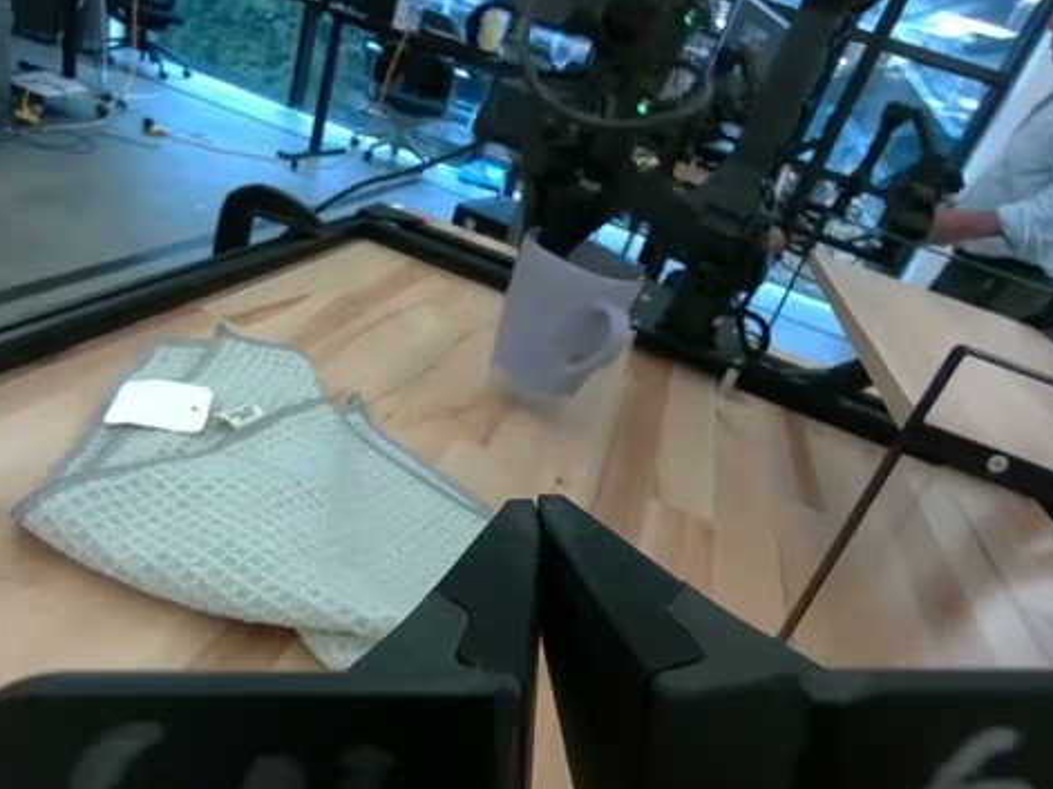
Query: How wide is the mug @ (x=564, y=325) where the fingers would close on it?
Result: approximately 90 mm
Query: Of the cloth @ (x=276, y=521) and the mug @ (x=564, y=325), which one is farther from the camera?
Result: the mug
